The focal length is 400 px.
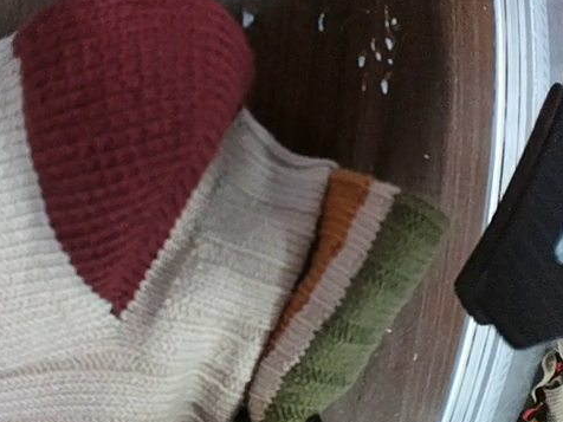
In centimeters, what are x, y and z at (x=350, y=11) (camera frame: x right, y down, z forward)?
(2.0, -5.6, 10.2)

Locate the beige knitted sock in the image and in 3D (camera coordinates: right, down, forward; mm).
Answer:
(2,311), at (-44, 16, 51)

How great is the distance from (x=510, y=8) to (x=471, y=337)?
0.201 meters

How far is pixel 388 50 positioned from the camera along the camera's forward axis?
116 mm

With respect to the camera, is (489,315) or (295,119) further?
(295,119)

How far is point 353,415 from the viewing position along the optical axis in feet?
0.434

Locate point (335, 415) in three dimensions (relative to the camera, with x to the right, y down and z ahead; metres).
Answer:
(0.019, 0.070, 0.124)

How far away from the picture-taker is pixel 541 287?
0.055m

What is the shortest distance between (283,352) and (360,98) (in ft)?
0.236

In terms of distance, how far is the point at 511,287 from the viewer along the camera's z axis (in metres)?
0.057

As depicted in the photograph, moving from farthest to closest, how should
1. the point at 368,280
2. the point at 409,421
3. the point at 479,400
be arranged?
the point at 479,400
the point at 409,421
the point at 368,280

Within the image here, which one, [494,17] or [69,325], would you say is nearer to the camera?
[69,325]

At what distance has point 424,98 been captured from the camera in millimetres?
133

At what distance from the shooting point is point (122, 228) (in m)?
0.059

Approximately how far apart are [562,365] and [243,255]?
0.595 meters

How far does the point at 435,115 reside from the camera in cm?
14.0

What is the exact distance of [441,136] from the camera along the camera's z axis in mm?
145

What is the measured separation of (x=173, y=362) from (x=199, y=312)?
0.011 meters
